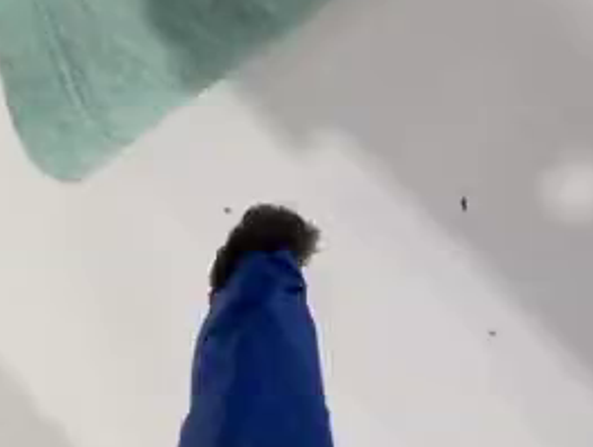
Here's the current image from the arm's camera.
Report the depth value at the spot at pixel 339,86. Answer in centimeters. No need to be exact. Approximately 20 cm.
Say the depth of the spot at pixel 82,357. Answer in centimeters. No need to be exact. Approximately 26 cm.
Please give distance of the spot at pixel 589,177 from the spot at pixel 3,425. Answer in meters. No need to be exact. Approximately 0.17 m.
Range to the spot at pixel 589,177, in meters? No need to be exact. Approximately 0.19 m.
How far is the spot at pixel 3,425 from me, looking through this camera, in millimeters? Approximately 281 mm.
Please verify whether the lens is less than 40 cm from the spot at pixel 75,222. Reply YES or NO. YES.
